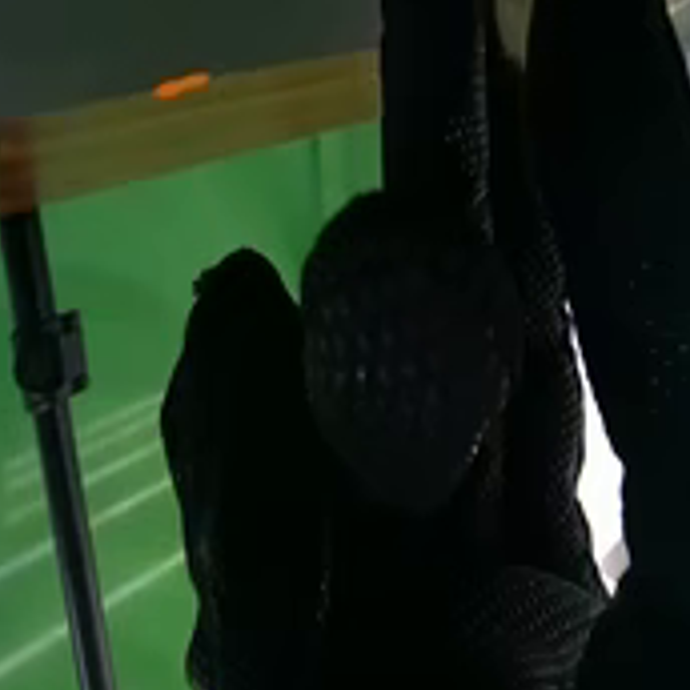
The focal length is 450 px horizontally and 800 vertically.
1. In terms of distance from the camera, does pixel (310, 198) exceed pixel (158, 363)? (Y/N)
Y
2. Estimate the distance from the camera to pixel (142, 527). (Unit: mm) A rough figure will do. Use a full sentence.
The camera's distance to pixel (142, 527) comes out to 1111 mm.
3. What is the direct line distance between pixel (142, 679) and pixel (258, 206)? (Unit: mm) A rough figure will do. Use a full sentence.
The straight-line distance between pixel (142, 679) and pixel (258, 206) is 700 mm.
